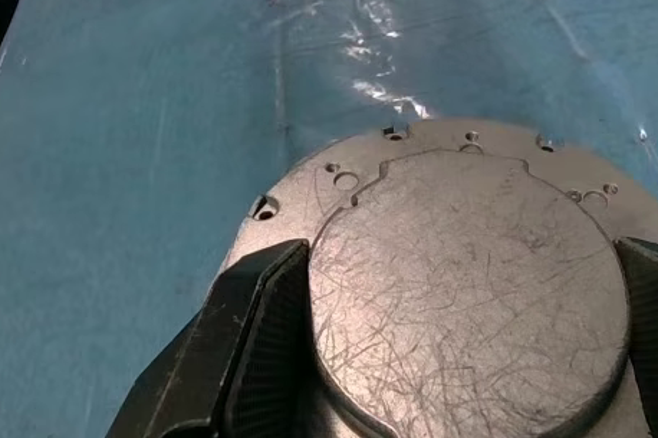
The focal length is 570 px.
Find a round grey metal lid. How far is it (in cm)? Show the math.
Location: (469, 295)
Edges: (313, 308), (627, 308)
Apparent span = 627 - 313 = 314 px
True span ~ 5.0 cm
Distance = focal length * true span / apparent span = 570 * 5.0 / 314 = 9.1 cm
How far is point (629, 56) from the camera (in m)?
0.187
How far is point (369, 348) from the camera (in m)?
0.086
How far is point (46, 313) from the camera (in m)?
0.159
